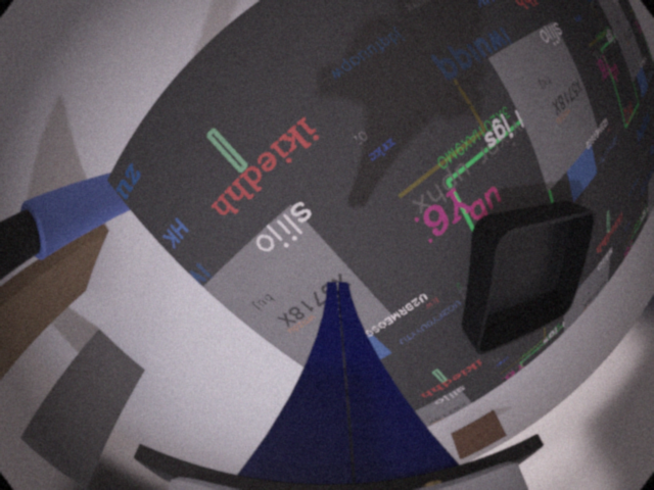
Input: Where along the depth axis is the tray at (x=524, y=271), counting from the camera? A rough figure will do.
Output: 22 centimetres.
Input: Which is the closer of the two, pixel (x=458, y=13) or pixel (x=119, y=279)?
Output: Pixel (x=458, y=13).
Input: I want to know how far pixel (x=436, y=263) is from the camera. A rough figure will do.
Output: 22 centimetres.
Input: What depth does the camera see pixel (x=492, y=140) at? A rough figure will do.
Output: 17 centimetres.
